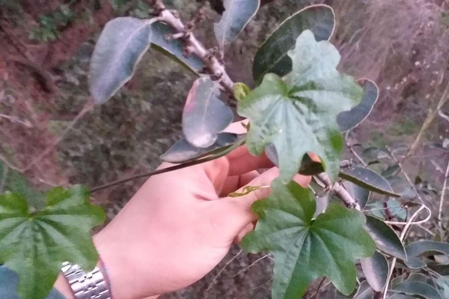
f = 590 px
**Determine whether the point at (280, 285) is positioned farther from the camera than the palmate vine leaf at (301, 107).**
Yes

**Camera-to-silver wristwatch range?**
0.453 m

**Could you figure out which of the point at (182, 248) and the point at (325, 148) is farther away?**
The point at (182, 248)

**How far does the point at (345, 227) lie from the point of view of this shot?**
0.382 m

